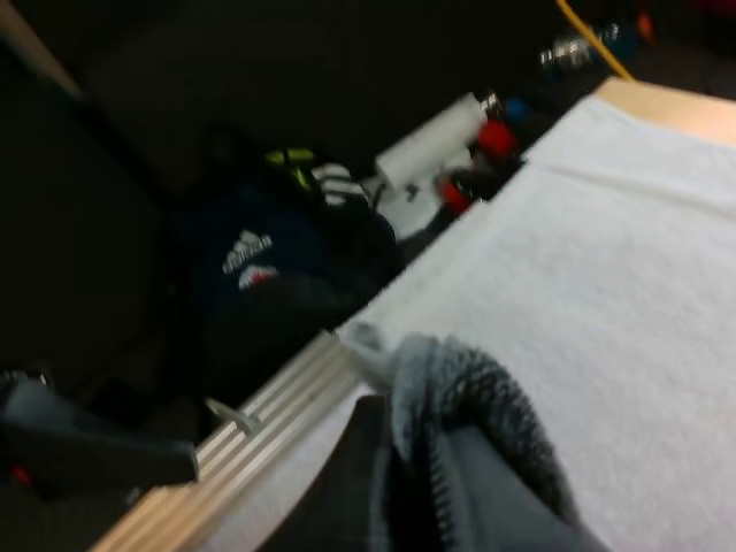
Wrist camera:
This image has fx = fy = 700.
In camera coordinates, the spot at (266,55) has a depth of 1.117 m.
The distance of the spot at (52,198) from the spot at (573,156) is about 0.836 m.
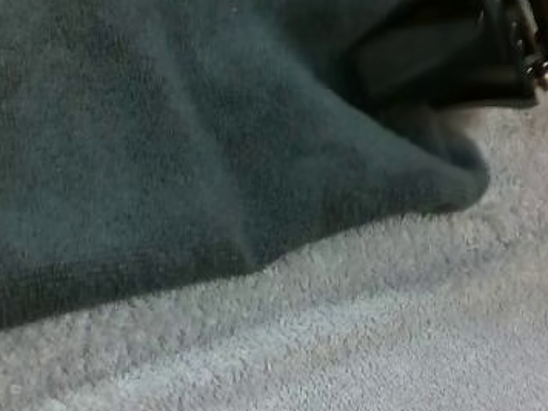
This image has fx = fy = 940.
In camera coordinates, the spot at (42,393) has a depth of 0.274 m.
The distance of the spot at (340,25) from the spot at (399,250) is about 0.092 m.
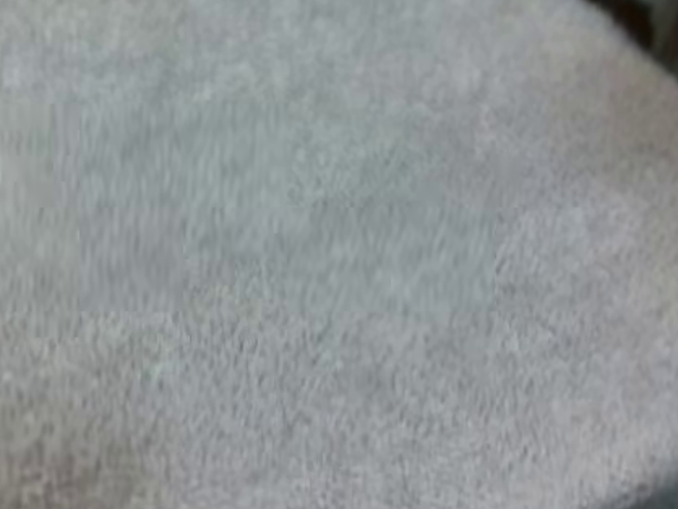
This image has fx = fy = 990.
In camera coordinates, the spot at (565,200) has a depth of 0.297 m.
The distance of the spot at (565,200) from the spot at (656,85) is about 0.061 m.
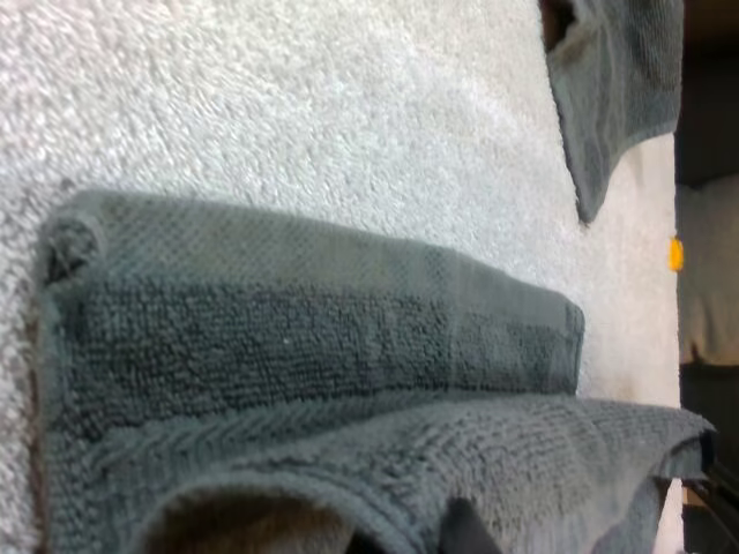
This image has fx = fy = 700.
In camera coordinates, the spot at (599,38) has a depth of 0.379 m.
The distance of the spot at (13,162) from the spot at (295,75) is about 0.078 m.
